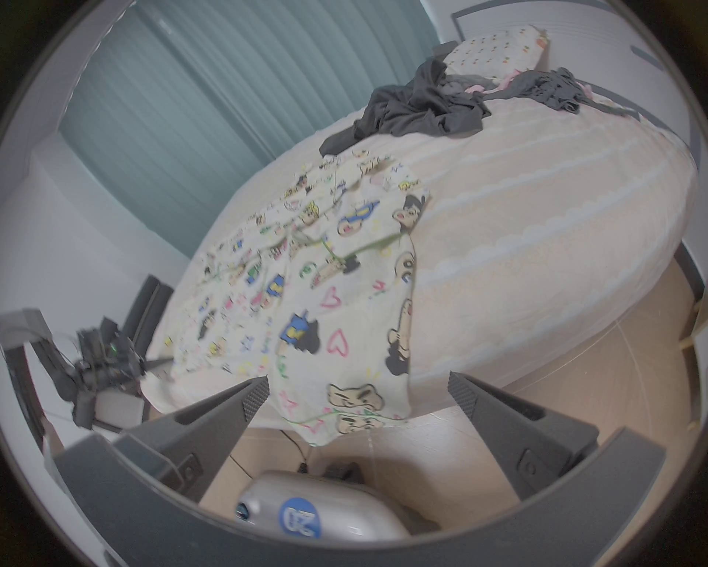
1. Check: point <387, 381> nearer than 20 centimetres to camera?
Yes.
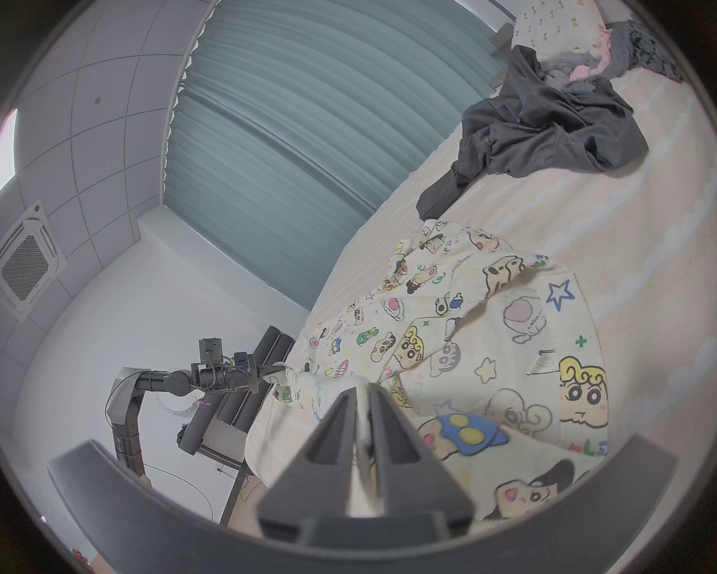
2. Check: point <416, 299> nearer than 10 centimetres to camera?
No.
